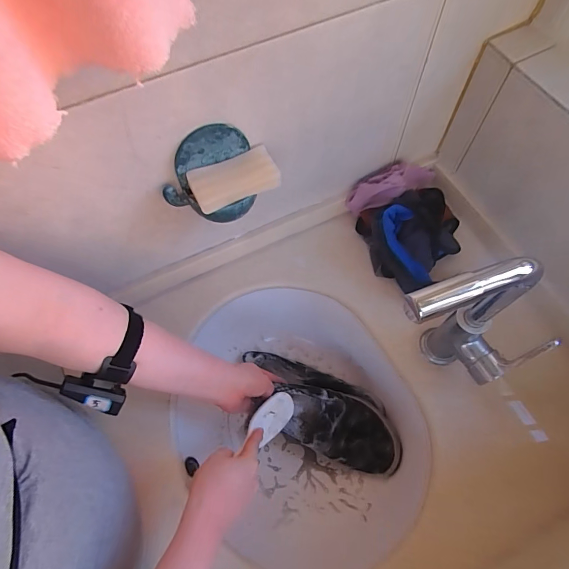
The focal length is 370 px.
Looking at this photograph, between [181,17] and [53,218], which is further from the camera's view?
[53,218]

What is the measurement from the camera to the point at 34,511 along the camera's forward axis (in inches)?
11.13

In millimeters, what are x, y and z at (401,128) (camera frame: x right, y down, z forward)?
(173, -226, 565)

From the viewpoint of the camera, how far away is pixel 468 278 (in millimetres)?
301

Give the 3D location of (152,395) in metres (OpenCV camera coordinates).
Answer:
(-0.188, 0.160, 0.515)

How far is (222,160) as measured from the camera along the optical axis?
0.45 metres

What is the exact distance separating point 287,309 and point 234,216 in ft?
0.75

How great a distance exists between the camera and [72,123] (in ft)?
1.15

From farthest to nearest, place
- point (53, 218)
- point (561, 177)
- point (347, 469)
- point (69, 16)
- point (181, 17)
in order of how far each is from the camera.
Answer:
point (347, 469) → point (561, 177) → point (53, 218) → point (181, 17) → point (69, 16)

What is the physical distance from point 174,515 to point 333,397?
287 mm

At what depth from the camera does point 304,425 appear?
24.19 inches

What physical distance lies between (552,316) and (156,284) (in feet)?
1.92

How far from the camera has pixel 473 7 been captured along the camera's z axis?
0.45 metres

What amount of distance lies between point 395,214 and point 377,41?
21.0 cm

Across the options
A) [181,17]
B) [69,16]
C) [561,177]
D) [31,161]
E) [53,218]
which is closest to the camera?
[69,16]

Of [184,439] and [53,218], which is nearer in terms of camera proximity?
[53,218]

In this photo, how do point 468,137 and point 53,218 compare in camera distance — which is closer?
point 53,218

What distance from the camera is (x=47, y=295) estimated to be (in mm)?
350

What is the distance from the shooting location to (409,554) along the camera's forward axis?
1.387 feet

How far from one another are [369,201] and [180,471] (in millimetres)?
490

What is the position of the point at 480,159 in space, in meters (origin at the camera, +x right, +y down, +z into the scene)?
(0.304, -0.191, 0.589)

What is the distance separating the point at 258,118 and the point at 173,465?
1.502 feet

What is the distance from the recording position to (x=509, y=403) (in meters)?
0.52
